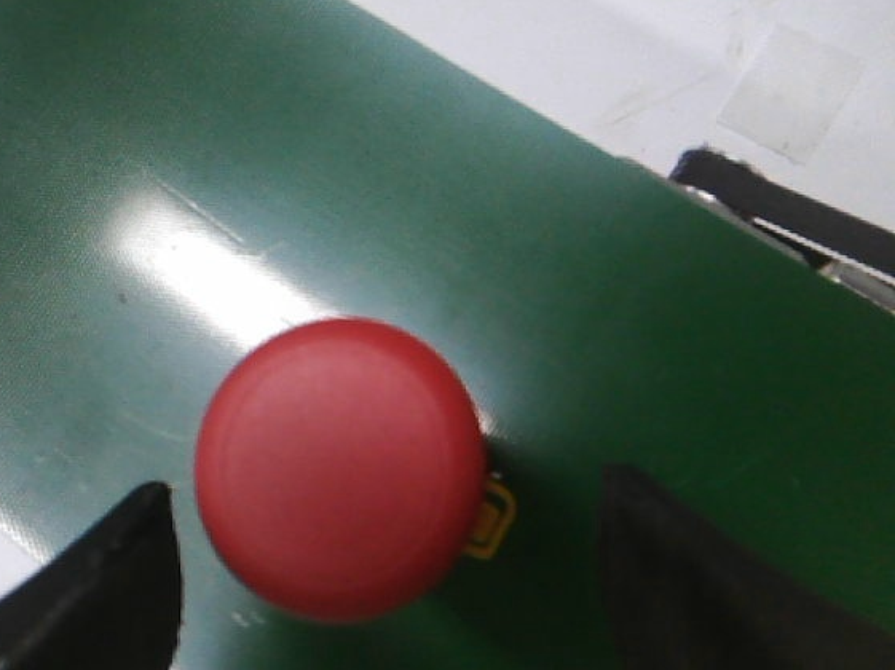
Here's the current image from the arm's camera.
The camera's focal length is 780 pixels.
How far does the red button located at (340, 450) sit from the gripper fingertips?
That's about 21 millimeters.
